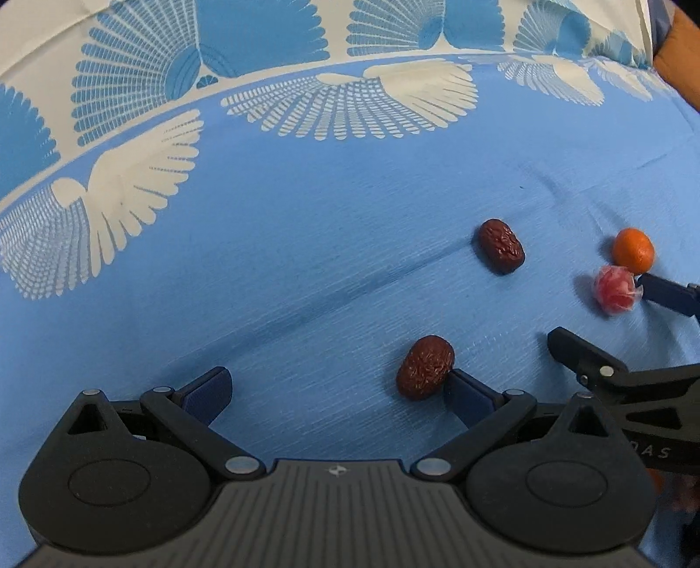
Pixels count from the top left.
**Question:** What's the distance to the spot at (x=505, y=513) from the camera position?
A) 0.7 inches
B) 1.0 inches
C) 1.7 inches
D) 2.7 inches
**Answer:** C

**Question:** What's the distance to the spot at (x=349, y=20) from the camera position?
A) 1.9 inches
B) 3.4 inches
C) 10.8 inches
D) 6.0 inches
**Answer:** C

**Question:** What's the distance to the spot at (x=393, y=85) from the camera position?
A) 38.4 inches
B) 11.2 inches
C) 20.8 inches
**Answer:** B

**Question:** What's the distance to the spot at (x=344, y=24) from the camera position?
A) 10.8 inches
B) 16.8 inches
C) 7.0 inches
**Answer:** A

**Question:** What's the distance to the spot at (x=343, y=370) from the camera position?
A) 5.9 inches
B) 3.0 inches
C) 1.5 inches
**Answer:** A

